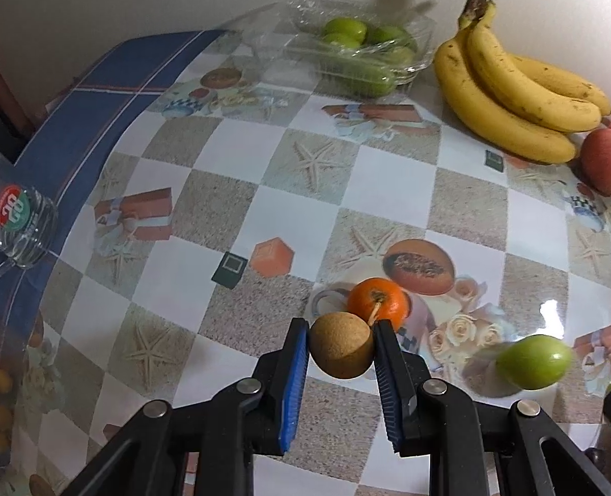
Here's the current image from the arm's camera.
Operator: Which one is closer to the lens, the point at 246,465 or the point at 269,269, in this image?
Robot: point at 246,465
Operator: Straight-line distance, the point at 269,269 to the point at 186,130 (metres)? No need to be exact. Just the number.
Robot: 0.17
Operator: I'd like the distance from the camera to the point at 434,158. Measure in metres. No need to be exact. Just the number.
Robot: 0.24
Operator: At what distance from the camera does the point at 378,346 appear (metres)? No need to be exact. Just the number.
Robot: 0.10
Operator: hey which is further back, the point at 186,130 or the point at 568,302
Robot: point at 186,130
